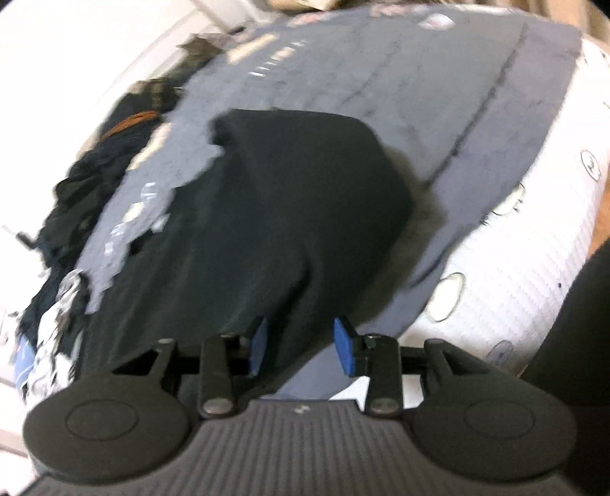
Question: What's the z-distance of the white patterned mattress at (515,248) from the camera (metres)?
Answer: About 0.176 m

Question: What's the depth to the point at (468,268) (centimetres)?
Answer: About 19.7 cm

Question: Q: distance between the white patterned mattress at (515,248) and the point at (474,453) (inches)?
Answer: About 7.9 in

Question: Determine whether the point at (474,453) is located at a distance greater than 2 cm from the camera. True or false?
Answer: True

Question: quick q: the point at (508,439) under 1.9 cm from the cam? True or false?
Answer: False

